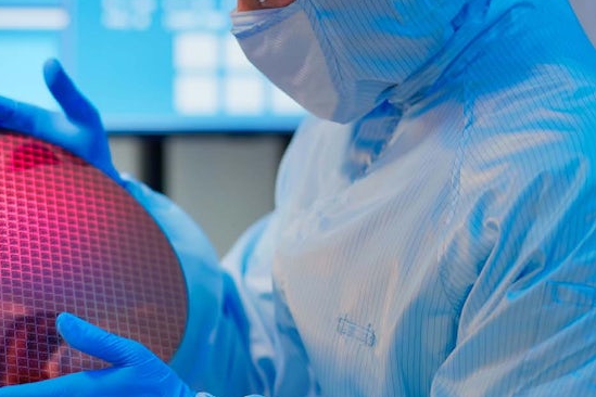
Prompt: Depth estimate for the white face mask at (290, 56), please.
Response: Estimated at 1377mm.

